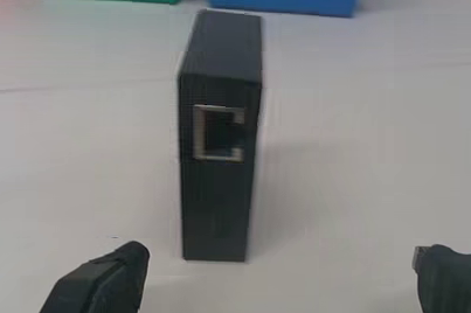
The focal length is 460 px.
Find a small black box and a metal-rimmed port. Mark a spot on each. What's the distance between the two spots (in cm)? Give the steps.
Small black box: at (222, 67), depth ≈ 10.1 cm
Metal-rimmed port: at (219, 132), depth ≈ 10.5 cm
Difference in the image plane ≈ 1.4 cm
Depth difference = 10.5 - 10.1 = 0.4 cm
Distance = √(difference in the image plane² + depth difference²) = √(1.4² + 0.4²) = 1.5 cm
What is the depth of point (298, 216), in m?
0.142
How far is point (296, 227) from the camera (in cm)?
13.9
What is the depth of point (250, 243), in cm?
13.3
